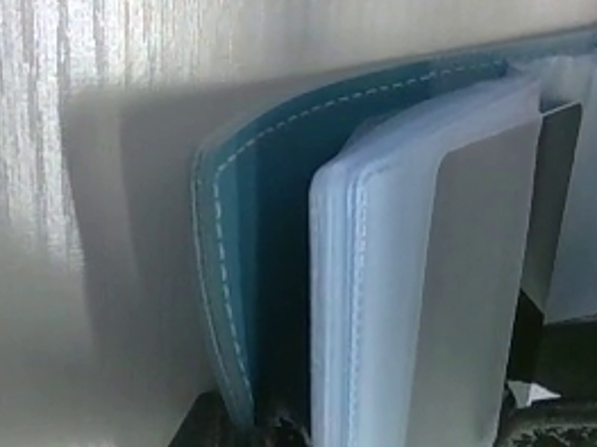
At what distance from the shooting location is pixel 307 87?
137 millimetres

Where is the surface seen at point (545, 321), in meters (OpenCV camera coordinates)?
(0.049, 0.020, 0.179)

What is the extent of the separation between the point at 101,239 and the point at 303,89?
0.038m

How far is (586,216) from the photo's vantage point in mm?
177

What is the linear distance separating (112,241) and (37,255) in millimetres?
11

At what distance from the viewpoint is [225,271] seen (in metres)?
0.120

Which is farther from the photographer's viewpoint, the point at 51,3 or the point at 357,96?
the point at 357,96

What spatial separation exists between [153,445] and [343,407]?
37mm

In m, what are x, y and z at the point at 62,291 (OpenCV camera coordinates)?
(-0.033, 0.010, 0.123)

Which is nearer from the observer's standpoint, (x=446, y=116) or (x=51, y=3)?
(x=51, y=3)

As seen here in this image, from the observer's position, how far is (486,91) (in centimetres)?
14.3

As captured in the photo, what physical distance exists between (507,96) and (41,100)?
0.071 metres

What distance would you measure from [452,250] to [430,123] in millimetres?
21

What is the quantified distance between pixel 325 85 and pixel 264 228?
0.026m

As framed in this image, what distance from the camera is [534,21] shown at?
162 mm

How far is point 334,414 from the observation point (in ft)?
0.409

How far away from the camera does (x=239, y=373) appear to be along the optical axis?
0.126 meters

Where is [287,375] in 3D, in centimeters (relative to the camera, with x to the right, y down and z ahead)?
(-0.2, 2.3, 13.4)

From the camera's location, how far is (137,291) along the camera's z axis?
0.131 meters

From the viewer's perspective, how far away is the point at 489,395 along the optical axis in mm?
164
